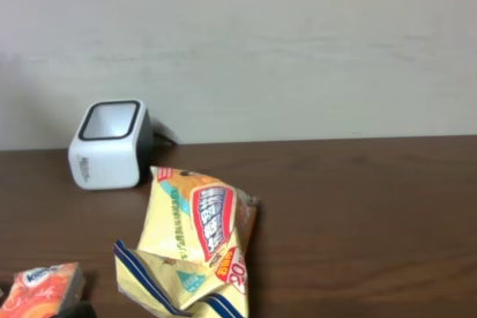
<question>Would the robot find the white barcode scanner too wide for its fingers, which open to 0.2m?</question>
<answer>no</answer>
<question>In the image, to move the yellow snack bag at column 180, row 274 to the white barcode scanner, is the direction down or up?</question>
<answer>up</answer>
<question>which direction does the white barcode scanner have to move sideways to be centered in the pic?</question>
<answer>right</answer>
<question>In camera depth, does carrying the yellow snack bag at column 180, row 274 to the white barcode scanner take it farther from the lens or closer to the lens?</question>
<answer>farther</answer>
